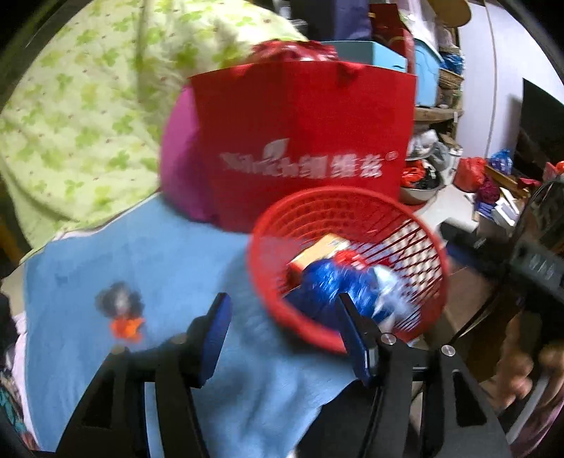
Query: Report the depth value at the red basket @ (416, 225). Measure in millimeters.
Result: I'd estimate 259 millimeters.
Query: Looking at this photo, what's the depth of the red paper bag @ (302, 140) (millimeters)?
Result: About 262 millimeters.
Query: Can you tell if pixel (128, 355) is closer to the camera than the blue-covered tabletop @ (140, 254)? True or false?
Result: True
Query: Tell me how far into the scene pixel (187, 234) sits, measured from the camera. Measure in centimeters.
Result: Approximately 47.6 centimeters.
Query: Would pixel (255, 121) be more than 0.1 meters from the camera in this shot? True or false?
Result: True
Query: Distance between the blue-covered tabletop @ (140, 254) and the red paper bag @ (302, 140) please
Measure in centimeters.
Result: I'd say 43.3 centimeters.
